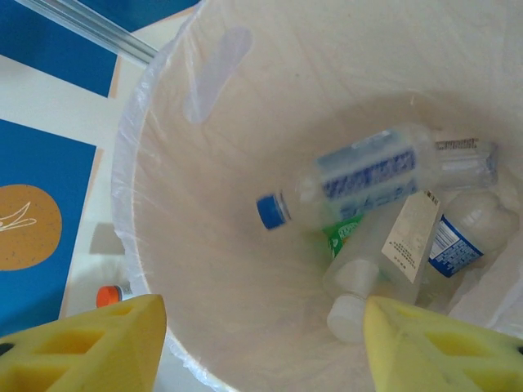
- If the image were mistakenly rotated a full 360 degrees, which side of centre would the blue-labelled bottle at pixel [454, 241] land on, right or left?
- right
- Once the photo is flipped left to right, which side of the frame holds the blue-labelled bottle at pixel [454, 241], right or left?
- left
